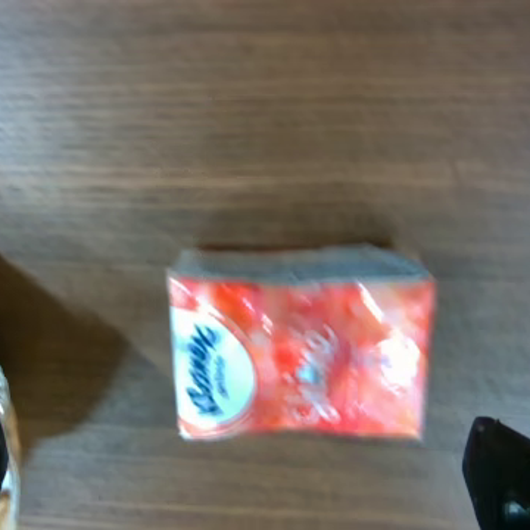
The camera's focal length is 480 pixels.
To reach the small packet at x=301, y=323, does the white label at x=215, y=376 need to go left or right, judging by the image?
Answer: right
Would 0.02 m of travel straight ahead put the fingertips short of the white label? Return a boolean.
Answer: true
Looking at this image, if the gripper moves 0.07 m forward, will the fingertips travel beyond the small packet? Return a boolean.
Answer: true
